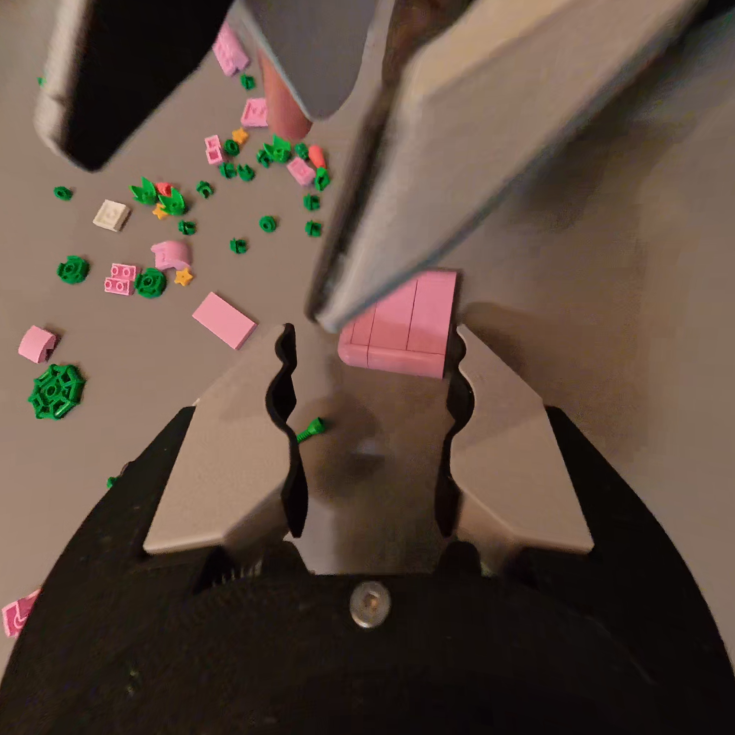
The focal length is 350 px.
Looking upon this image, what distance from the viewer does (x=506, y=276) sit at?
0.502 feet

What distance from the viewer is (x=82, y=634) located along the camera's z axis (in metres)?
0.052

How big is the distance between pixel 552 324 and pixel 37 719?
16.6 centimetres

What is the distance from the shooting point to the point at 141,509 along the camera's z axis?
68 millimetres

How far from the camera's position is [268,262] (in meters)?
0.181

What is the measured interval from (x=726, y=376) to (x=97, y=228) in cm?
31.7

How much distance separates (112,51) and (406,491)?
14.0 cm

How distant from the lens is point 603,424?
0.131 m

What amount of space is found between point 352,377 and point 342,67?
106 millimetres

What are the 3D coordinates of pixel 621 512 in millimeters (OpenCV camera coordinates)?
(49, 28, 66)

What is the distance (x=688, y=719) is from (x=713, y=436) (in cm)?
11.9

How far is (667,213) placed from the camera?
0.145 metres

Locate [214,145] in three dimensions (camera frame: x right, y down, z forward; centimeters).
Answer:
(-8.6, -12.6, 20.0)

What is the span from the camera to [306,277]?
0.571 feet

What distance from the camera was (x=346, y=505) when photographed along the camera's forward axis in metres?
0.144

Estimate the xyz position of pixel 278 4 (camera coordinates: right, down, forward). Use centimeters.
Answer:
(-1.6, -6.8, 6.6)

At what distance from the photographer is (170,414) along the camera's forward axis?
0.563ft

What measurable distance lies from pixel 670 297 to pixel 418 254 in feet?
0.496
